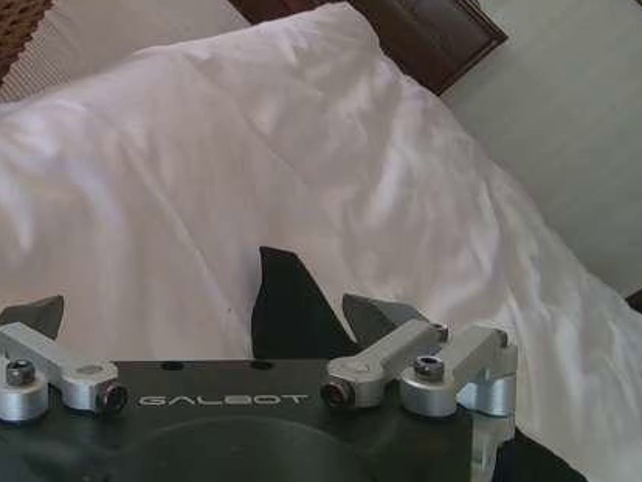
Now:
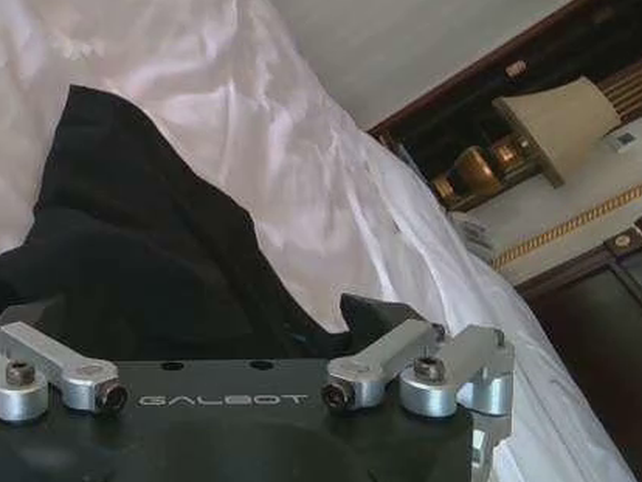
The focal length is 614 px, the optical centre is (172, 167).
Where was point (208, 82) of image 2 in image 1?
[492, 302]
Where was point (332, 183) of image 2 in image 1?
[636, 402]
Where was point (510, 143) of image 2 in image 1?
out of view
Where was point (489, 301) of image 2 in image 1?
out of view
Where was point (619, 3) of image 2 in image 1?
out of view
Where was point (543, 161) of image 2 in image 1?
out of view
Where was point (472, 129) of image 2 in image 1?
out of view
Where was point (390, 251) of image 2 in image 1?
out of view
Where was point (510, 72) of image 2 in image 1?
out of view
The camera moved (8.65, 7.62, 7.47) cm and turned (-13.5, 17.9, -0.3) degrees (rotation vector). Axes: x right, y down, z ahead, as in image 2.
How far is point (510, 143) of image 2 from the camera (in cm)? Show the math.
Same point in image 1: out of view, so can't triangulate
Estimated depth ≈ 252.9 cm
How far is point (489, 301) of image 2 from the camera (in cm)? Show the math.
Same point in image 1: out of view, so can't triangulate
Estimated depth ≈ 124.5 cm
